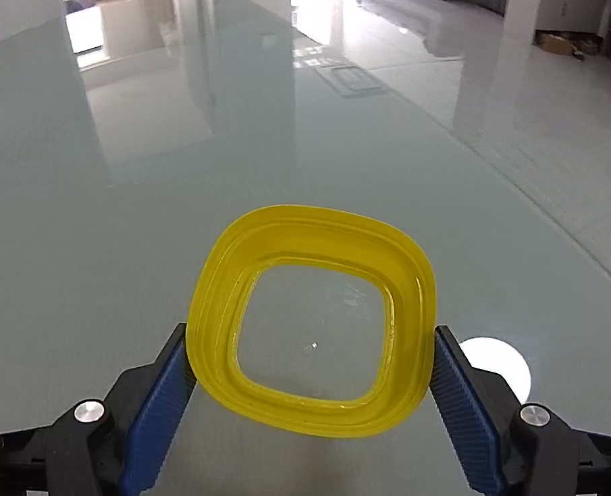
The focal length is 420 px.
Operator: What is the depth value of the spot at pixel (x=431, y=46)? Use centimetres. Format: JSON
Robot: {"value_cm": 257.0}
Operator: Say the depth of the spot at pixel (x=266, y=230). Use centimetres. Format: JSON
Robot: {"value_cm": 13.7}
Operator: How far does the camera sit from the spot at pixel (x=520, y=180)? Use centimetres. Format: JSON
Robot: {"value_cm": 151.0}
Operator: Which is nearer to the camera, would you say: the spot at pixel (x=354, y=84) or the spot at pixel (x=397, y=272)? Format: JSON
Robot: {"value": "spot at pixel (x=397, y=272)"}
